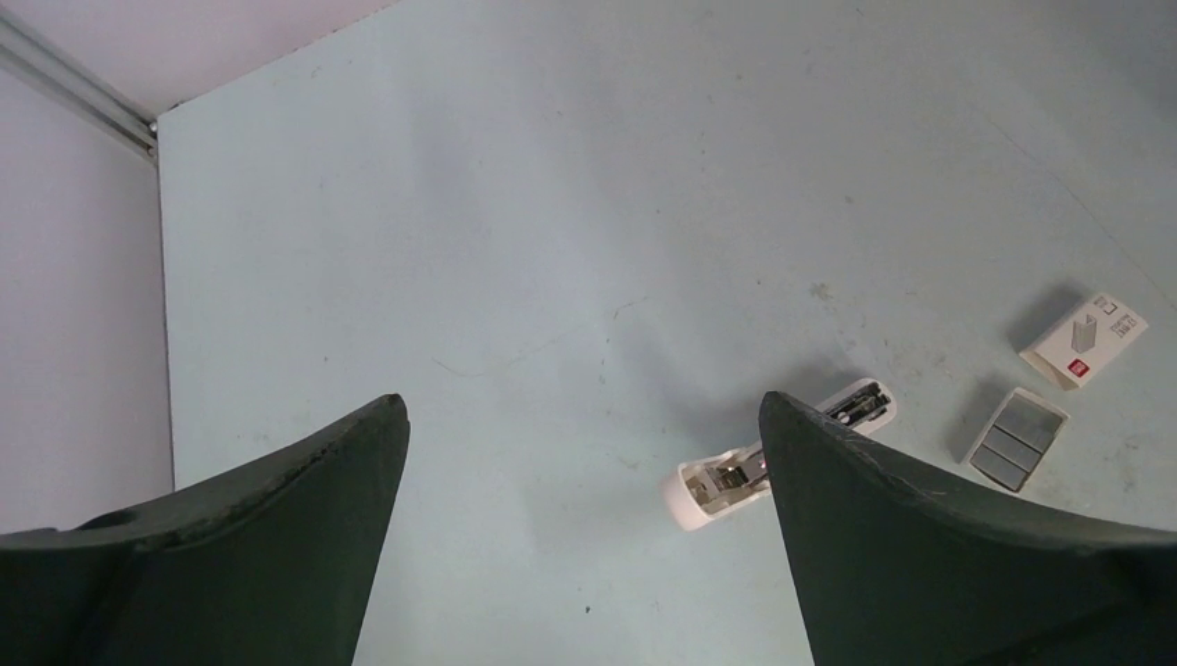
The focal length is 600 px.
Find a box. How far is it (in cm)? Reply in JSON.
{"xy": [1084, 340], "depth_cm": 33.4}
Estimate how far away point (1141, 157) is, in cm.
37.6
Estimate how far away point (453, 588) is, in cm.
38.4
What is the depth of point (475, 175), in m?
0.487
